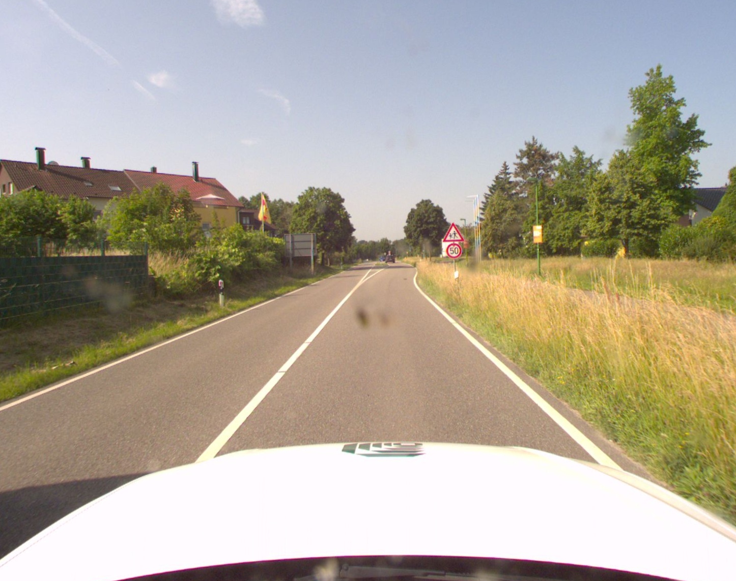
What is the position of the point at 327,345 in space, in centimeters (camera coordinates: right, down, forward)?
(-72, 93, 860)

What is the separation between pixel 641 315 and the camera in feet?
17.2

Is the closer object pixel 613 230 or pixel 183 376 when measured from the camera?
pixel 183 376

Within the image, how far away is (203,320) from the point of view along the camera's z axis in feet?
43.0

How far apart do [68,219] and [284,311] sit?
72.5 ft

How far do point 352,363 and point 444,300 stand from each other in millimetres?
8892

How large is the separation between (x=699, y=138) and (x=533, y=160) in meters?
19.9

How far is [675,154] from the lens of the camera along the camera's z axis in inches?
1725

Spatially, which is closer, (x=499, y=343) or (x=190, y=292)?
(x=499, y=343)

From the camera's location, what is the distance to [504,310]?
854 cm

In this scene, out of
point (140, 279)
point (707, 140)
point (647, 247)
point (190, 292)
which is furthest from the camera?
point (707, 140)

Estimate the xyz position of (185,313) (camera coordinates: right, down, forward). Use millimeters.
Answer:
(-5655, 681, 15377)

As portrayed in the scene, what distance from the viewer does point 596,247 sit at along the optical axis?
40099 millimetres

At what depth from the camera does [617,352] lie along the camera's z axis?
4.92 meters

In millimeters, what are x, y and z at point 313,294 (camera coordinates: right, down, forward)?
(-2391, 144, 21253)

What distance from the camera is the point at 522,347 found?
284 inches

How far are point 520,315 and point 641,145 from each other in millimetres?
47038

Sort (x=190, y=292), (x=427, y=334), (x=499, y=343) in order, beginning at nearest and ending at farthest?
(x=499, y=343) < (x=427, y=334) < (x=190, y=292)

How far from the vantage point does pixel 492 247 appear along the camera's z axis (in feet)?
191

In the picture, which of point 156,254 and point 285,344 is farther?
point 156,254

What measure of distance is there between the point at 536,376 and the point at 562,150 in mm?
52218

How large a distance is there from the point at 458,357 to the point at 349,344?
6.92 ft

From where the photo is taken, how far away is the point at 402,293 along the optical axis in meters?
19.9
